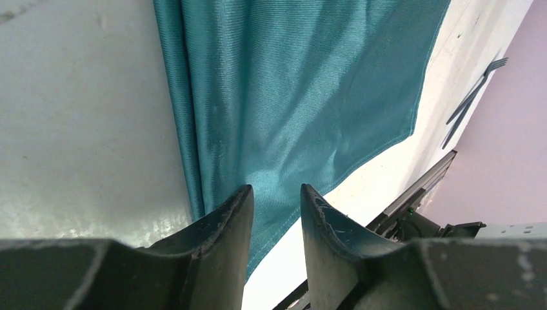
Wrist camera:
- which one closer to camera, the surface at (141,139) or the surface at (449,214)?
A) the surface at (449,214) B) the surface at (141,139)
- B
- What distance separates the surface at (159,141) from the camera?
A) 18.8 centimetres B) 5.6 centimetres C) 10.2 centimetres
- C
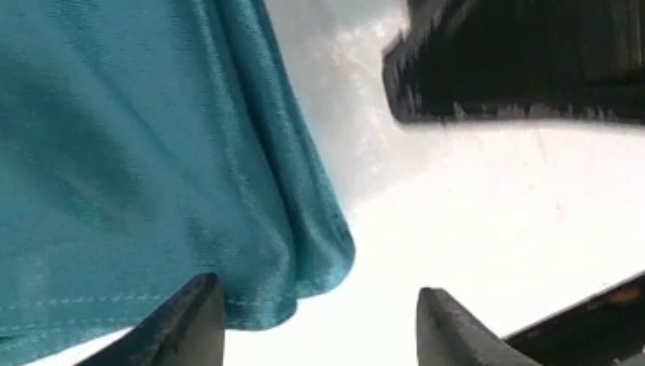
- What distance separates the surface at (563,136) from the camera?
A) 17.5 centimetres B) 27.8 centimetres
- A
